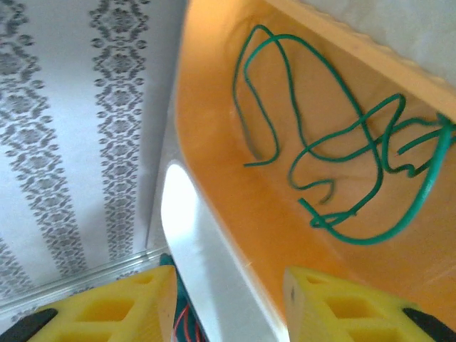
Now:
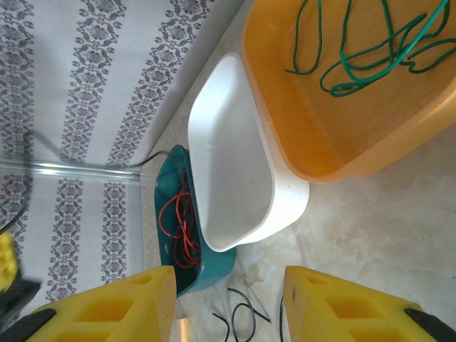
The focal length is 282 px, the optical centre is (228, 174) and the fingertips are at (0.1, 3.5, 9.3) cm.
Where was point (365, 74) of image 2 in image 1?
[345, 168]
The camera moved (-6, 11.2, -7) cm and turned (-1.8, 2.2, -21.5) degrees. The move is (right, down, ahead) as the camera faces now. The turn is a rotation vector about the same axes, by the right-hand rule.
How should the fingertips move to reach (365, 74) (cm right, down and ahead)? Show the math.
Same point in image 1: (345, 168)
Lens distortion: small
Corrected for the turn = (345, 168) rotated by (1.8, -2.2, 21.5) degrees = (328, 200)
Parallax in y = 200 − 74 = 126 px
Pixels from centre = 200 − 174 = 26 px
Depth = (focal length × move down − pixels from centre × move ahead) / parallax = (282 × 11.2 − 26 × (-7)) / 126 = (3158.4 − (-182)) / 126 = 3340.4 / 126 = 26.5 cm
Right of the camera ≈ 13.1 cm
Down from the camera ≈ -9.5 cm
From the fingertips = (right, down, depth) − fingertips = (13.1, -9.5, 26.5) − (0.1, 3.5, 9.3) = (13.0, -13.0, 17.2) cm
Between the fingers? no
